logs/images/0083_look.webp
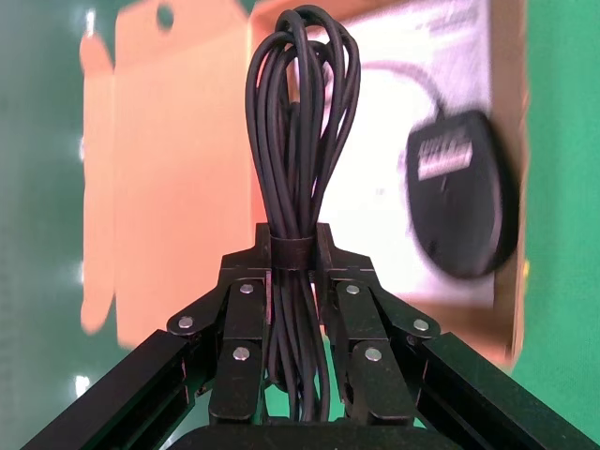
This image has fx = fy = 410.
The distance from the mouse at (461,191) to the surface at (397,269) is 6.6cm.
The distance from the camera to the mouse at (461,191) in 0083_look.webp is 25.0cm.
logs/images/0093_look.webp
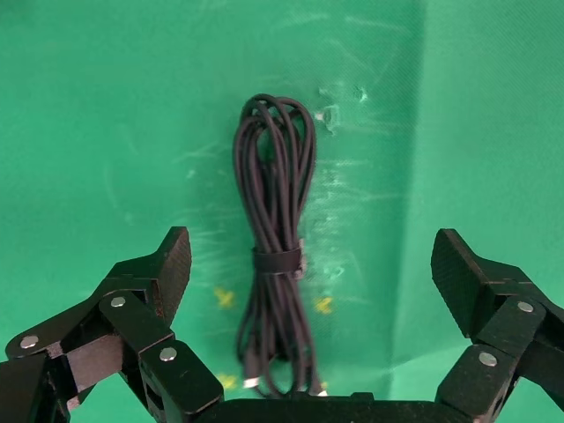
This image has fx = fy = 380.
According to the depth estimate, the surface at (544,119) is 21.4cm from the camera.
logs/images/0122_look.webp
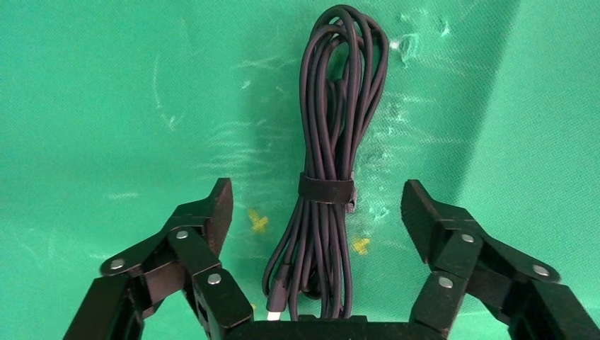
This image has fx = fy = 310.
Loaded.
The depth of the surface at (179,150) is 17.9cm.
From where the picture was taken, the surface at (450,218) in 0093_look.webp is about 22.4cm away.
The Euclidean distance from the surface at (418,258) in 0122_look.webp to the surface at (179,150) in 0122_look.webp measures 15.6cm.
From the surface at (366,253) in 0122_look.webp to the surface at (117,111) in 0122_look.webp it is 16.8cm.
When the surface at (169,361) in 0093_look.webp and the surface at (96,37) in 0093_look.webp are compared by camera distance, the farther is the surface at (96,37) in 0093_look.webp.
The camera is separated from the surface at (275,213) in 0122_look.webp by 18.4cm.
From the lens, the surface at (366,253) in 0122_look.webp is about 18.6cm away.
